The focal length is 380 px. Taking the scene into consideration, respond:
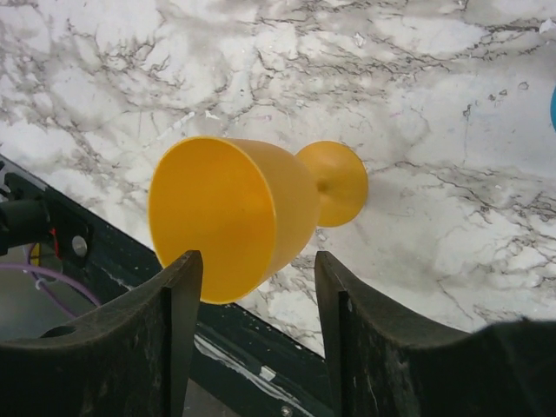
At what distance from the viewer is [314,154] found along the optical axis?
328 millimetres

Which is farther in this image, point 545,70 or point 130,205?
point 130,205

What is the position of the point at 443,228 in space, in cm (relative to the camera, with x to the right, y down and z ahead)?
(12.8, 1.5, 29.2)

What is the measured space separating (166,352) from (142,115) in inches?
14.75

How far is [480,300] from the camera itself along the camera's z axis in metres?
0.287

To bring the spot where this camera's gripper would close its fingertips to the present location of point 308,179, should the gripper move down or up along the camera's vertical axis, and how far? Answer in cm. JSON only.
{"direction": "up", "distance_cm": 3.7}

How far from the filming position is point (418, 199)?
297 millimetres

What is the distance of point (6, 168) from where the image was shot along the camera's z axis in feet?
1.856

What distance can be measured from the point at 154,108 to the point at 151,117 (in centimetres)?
1.1

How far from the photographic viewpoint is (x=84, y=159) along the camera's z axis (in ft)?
1.570

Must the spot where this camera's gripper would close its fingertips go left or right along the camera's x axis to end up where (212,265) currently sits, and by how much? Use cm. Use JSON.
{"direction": "left", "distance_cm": 3.0}

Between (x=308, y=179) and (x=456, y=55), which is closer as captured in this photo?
(x=308, y=179)

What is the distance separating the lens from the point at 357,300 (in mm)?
93

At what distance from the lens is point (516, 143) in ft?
0.854

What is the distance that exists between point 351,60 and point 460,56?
80 mm

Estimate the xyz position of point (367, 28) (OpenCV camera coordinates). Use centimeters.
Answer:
(7.0, -14.0, 29.3)

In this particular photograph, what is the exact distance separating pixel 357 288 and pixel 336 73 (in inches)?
9.80

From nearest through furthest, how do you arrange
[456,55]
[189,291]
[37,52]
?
[189,291], [456,55], [37,52]

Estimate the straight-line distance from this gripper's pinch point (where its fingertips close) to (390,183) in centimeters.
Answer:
18.8

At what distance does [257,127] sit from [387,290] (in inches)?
7.35

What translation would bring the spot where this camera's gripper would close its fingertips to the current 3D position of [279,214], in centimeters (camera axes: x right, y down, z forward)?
(0.8, -1.7, 2.1)

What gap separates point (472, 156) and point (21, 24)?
571 millimetres

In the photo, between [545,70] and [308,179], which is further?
[545,70]

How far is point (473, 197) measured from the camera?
0.913ft

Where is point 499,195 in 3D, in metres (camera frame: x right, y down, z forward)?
(0.158, -0.009, 0.271)

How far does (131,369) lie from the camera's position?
72 millimetres

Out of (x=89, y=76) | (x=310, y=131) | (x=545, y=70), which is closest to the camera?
(x=545, y=70)
